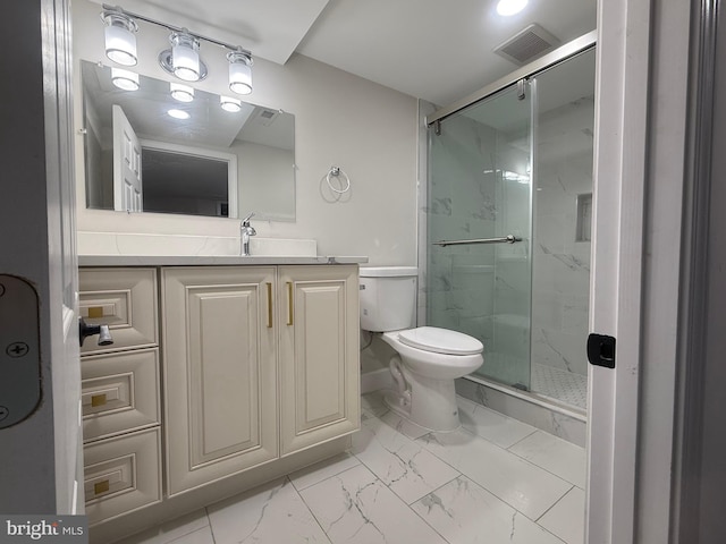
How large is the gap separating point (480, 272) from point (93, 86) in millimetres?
2218

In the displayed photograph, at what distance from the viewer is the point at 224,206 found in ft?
5.13

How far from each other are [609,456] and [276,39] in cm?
185

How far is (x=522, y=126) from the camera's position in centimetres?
187

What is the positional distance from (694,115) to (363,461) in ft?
4.81

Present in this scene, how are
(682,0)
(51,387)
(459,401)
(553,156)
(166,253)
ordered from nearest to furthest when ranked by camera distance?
(51,387) → (682,0) → (166,253) → (459,401) → (553,156)

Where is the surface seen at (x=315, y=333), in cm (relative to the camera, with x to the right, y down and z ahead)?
(-19, 24, 126)

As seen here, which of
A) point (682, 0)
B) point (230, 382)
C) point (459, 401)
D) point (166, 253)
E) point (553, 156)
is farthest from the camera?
point (553, 156)

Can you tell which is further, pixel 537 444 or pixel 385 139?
pixel 385 139

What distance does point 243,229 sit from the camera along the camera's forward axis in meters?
1.54

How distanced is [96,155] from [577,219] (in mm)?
2791

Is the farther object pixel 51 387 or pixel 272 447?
pixel 272 447

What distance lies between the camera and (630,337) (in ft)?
1.46

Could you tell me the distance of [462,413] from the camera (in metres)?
1.80

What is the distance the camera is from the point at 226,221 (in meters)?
1.57

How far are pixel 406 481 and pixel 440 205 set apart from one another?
167 centimetres

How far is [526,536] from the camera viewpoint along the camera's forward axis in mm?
1004

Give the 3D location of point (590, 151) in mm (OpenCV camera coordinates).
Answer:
(1572, -835, 2207)

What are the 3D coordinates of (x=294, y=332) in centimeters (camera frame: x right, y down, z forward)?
(-26, 23, 120)

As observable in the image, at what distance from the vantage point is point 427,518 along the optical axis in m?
1.07

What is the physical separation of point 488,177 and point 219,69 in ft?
5.50

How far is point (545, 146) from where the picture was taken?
2.37 meters

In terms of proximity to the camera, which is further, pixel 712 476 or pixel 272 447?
pixel 272 447
